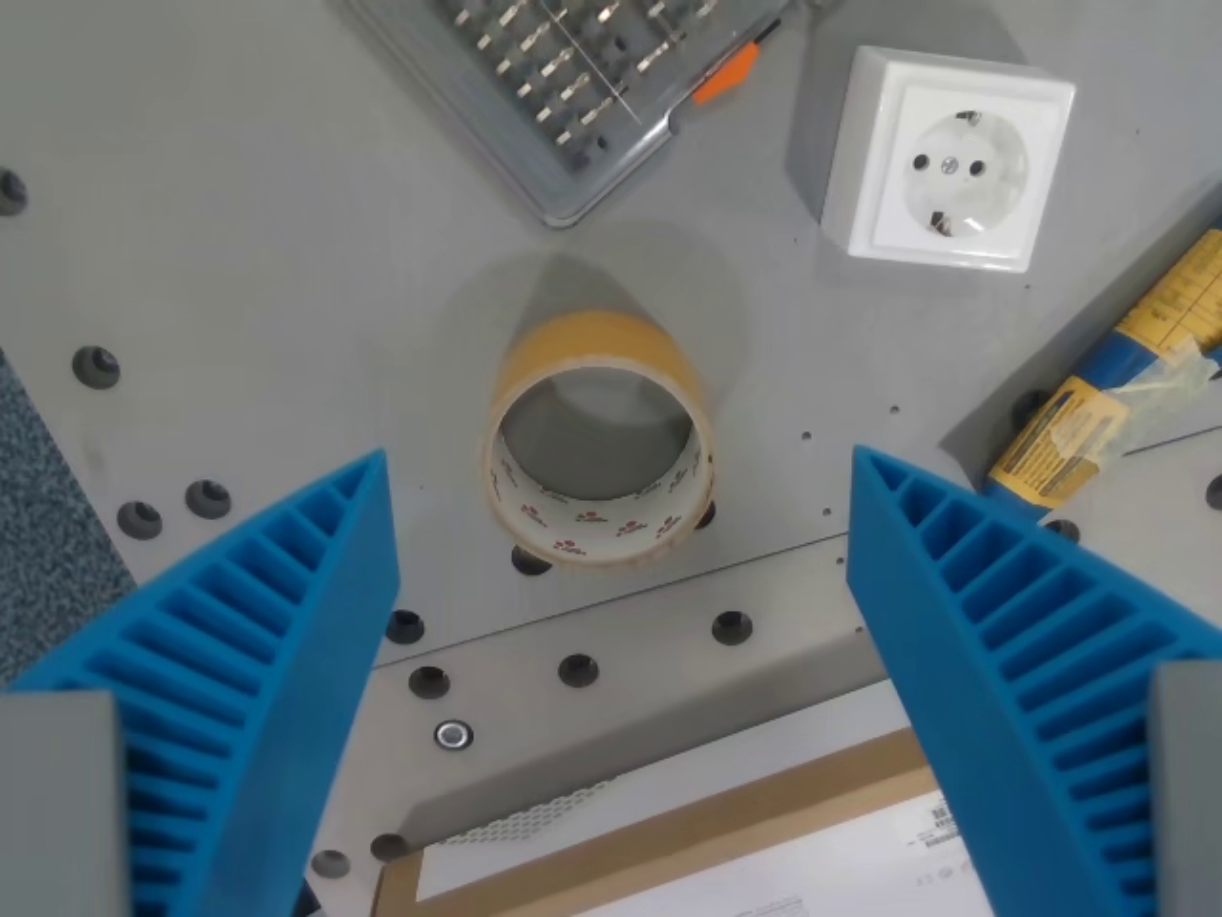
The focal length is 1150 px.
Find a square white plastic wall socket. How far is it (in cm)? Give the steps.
Position in the image: (948, 144)
Endpoints: (839, 140), (1050, 183)
Apparent span = √((1050 − 839)² + (183 − 140)²) = 215 px
Physical span ≈ 7.1 cm
Depth = focal length × physical span ÷ apparent span = 1150 × 7.1 ÷ 215 = 38.0 cm
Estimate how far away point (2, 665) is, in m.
1.613
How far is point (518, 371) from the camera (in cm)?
41.7
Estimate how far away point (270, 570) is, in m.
0.123
